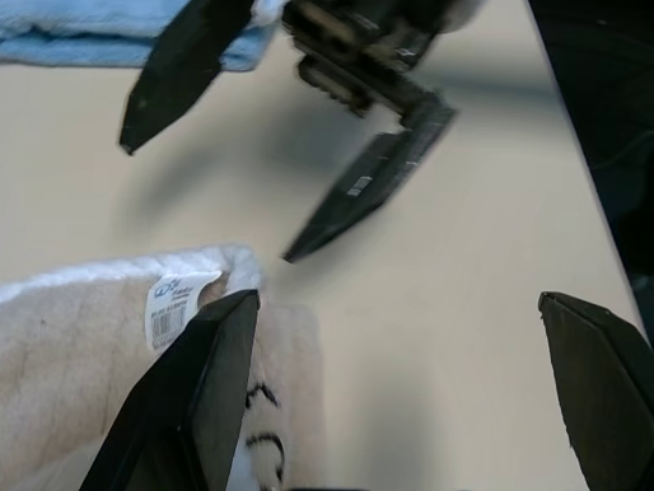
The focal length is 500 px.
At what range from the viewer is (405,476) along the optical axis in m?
0.174

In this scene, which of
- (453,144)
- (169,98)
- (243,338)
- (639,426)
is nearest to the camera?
(639,426)

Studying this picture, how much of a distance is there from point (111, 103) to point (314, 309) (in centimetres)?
17.0

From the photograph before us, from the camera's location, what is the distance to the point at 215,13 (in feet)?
0.567

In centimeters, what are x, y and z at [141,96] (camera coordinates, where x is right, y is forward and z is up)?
(-6.0, 16.5, 4.8)

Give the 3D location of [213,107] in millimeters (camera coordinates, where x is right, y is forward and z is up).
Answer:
(-63, 283, 77)

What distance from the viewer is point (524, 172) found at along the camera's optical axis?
0.266m

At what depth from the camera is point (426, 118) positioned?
17.4 cm

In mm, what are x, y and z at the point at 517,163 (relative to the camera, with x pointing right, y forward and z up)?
(105, 270, 45)

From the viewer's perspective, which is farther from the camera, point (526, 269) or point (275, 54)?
point (275, 54)

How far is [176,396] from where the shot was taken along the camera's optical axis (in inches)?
3.12

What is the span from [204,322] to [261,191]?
6.10 inches

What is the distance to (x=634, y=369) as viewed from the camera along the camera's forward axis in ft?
0.260

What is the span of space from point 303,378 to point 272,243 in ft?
0.217

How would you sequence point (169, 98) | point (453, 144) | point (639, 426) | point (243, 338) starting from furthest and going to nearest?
point (453, 144)
point (169, 98)
point (243, 338)
point (639, 426)

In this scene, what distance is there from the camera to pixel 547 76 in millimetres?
317

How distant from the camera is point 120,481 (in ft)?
0.212

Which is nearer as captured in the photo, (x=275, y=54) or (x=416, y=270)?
(x=416, y=270)

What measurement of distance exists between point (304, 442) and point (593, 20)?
1.841 metres

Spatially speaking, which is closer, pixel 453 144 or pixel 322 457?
pixel 322 457

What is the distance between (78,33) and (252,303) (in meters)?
0.267

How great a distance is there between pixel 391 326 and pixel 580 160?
156mm

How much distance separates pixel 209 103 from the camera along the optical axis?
28.4 centimetres
